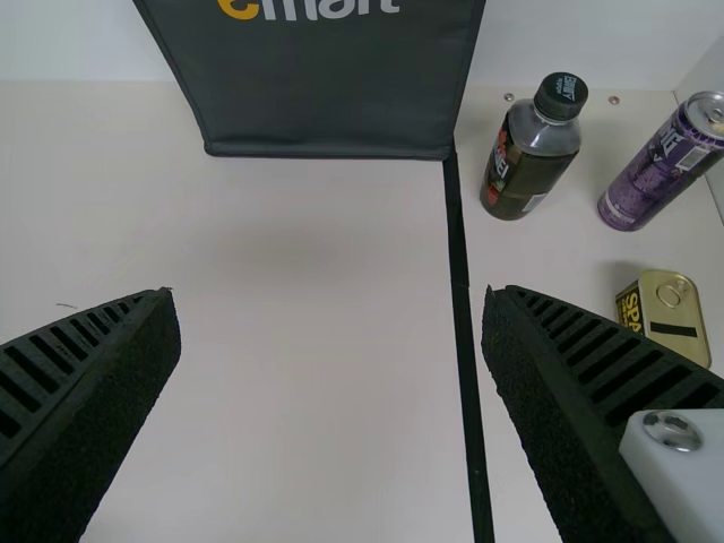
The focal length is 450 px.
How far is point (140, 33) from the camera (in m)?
0.53
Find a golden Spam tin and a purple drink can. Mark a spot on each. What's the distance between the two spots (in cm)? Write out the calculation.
Golden Spam tin: at (668, 318), depth ≈ 41.3 cm
Purple drink can: at (663, 165), depth ≈ 41.1 cm
Gap in the image plane ≈ 14.3 cm
Depth gap = 41.3 − 41.1 = 0.2 cm
Total distance = √(gap in the image plane² + depth gap²) = √(14.3² + 0.2²) = 14.3 cm
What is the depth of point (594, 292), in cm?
47.6
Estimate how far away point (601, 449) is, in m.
0.06
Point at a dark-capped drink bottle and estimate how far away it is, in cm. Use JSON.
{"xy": [533, 158], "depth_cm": 40.7}
